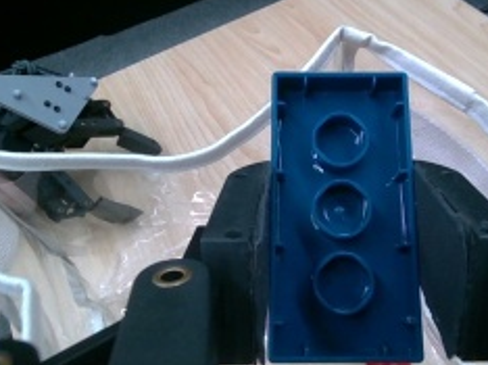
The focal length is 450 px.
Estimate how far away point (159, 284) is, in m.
0.066
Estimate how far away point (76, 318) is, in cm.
36.1
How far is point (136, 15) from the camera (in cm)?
139.7
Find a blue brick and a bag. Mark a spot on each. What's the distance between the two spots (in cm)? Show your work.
Blue brick: pixel (343, 286), depth ~ 9.5 cm
Bag: pixel (82, 249), depth ~ 40.4 cm
Difference in the image plane ~ 21.1 cm
Depth difference = 40.4 - 9.5 = 30.9 cm
Straight-line distance = sqrt(difference in the image plane**2 + depth difference**2) = sqrt(21.1**2 + 30.9**2) = 37.4 cm
